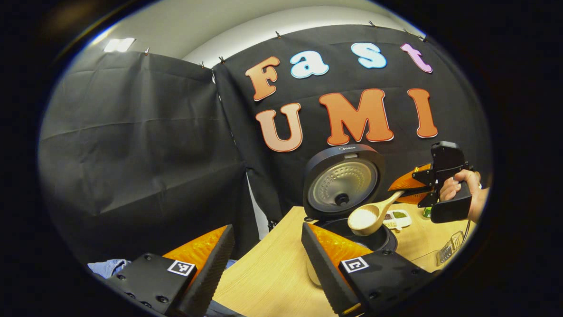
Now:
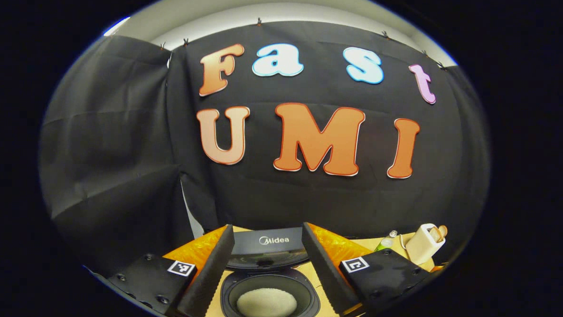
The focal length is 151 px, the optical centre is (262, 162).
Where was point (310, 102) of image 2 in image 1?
[342, 91]
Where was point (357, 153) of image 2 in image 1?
[388, 121]
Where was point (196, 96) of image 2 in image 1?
[251, 102]
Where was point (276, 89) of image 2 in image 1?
[314, 86]
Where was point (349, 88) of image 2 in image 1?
[366, 74]
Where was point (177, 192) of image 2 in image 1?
[244, 185]
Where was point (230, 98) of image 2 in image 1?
[281, 98]
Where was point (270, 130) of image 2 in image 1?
[319, 116]
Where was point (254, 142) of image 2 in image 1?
[309, 128]
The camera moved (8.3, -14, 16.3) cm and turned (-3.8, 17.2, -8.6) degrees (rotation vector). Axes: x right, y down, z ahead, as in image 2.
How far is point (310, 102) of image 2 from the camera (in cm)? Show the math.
Same point in image 1: (342, 91)
Lens distortion: too large to triangulate
Estimated depth ≈ 50.9 cm
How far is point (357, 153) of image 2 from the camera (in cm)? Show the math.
Same point in image 1: (388, 121)
Lens distortion: too large to triangulate
Estimated depth ≈ 49.6 cm
